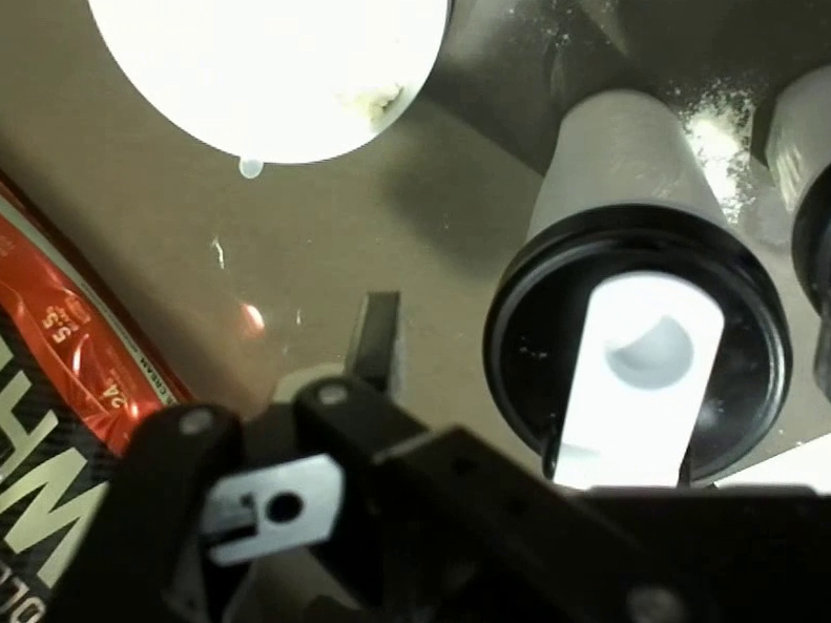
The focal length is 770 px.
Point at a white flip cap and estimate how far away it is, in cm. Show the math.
Pixel: (650, 340)
Edges: (575, 370), (702, 399)
Span in the image = √((702 - 575)² + (399 - 370)²) = 130 px
True span ≈ 3.5 cm
Distance = focal length · true span / span in the image = 770 · 3.5 / 130 = 20.7 cm
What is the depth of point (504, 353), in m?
0.24
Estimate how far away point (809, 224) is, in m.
0.28
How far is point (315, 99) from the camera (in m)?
0.36
